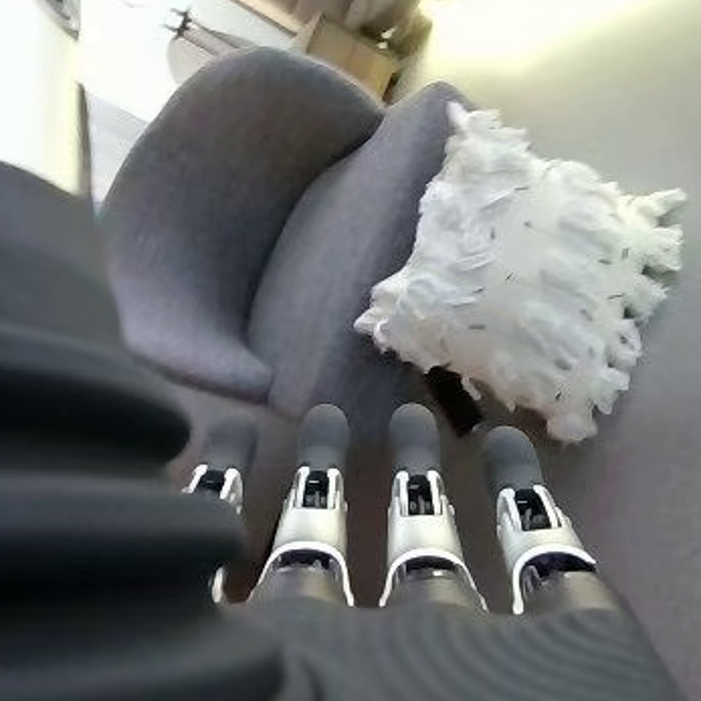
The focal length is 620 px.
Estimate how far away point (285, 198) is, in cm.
146.1
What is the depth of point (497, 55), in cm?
173.6
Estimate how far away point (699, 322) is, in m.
0.870
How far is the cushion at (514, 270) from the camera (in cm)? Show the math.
True span ≈ 35.1 cm
Endpoints: (419, 229), (638, 324)
Span in the image = √((638 − 419)² + (324 − 229)²) = 239 px
Depth = focal length × true span / span in the image = 620 × 35.1 / 239 = 91.1 cm
